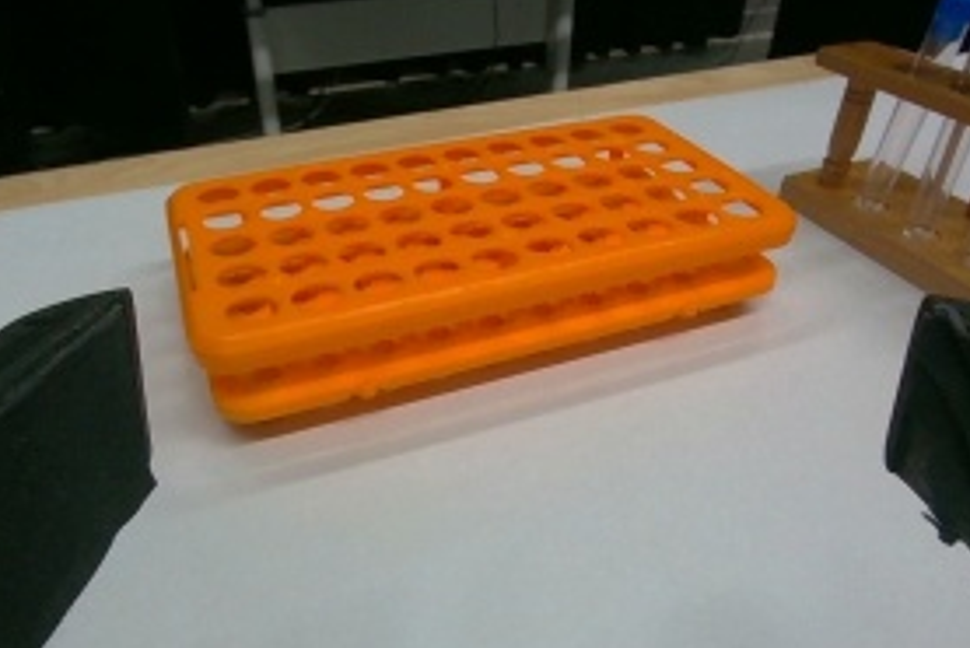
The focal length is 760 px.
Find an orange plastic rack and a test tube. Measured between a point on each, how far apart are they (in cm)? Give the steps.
Orange plastic rack: at (390, 267), depth ≈ 28.2 cm
Test tube: at (957, 8), depth ≈ 31.9 cm
Difference across the image ≈ 26.2 cm
Depth difference = 31.9 − 28.2 = 3.7 cm
Distance = √(difference across the image² + depth difference²) = √(26.2² + 3.7²) = 26.5 cm
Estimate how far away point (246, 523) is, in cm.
24.4
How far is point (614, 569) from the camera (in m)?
0.229
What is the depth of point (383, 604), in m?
0.219
